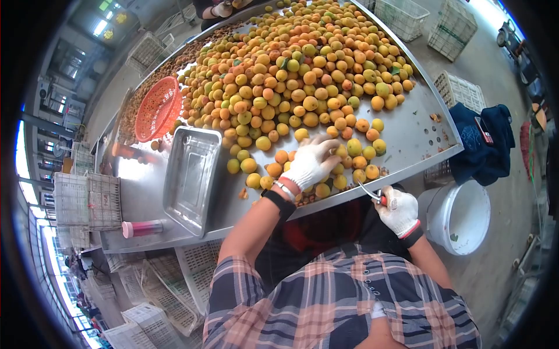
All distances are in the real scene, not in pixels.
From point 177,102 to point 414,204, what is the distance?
888 millimetres

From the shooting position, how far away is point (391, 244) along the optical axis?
1.166ft

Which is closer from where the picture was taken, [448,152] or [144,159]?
[448,152]

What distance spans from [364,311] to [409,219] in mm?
248

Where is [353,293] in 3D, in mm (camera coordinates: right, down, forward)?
(89, 163, 194)

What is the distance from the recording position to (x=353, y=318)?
0.509 ft

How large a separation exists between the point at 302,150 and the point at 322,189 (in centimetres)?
12.6

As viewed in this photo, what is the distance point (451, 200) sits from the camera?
1.410 feet

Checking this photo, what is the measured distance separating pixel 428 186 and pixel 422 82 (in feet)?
1.70

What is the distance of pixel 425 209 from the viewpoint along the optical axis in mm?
587

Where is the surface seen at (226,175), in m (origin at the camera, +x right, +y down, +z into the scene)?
(-0.217, 0.001, 0.589)

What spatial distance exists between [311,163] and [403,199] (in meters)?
0.23

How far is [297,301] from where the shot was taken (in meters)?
0.22

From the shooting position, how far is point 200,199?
561 millimetres

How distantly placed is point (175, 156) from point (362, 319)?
2.383 ft

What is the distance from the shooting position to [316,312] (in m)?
0.18

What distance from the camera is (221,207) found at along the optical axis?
60.6 cm

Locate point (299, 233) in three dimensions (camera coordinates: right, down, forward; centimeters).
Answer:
(4.3, 24.8, 73.1)

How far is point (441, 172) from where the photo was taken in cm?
58.0
